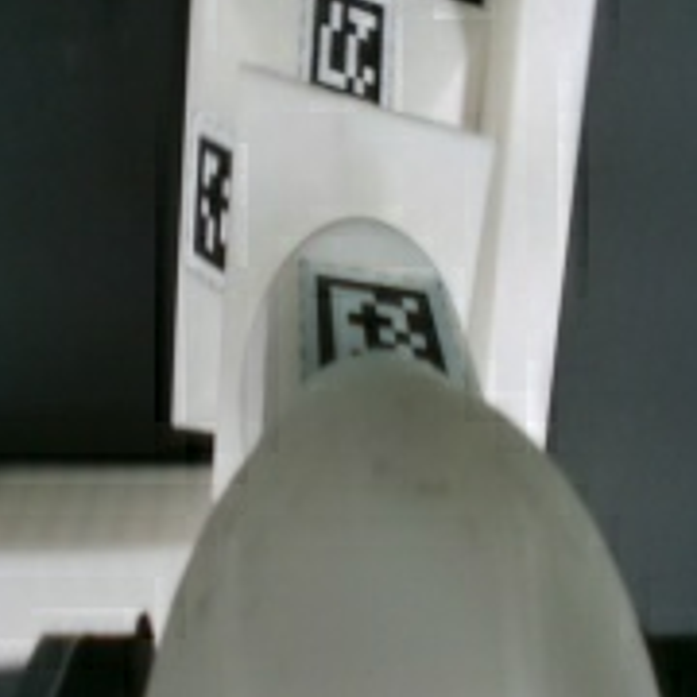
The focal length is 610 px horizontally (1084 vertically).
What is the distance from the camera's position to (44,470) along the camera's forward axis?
0.189 metres

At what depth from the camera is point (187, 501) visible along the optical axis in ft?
0.595

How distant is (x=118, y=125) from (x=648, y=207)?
6.74 inches

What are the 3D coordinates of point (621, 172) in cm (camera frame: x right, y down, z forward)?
(9.0, -3.3, 20.4)

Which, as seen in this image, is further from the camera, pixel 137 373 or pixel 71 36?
pixel 137 373

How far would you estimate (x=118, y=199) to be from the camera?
7.24 inches

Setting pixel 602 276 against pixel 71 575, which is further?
pixel 602 276

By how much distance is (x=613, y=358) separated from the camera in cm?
21.7

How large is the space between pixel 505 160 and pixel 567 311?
5.9 cm

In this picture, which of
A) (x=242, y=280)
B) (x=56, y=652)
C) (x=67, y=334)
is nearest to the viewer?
(x=56, y=652)

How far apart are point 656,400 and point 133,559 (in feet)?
0.593

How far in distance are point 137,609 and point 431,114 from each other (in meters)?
0.115

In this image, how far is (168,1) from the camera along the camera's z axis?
0.175 metres

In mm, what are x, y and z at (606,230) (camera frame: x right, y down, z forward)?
(87, -22, 207)

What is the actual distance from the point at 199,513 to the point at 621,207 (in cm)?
14.8

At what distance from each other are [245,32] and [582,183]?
0.370 ft

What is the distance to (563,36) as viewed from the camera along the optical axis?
0.161 m

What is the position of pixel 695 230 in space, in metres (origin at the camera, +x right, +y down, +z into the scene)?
(0.119, -0.023, 0.212)

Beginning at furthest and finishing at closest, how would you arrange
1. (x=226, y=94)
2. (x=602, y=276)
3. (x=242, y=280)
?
1. (x=602, y=276)
2. (x=226, y=94)
3. (x=242, y=280)

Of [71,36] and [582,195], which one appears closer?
[71,36]

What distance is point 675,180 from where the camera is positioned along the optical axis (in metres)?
0.207

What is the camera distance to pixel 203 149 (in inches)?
6.76

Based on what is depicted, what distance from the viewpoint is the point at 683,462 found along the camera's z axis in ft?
0.753
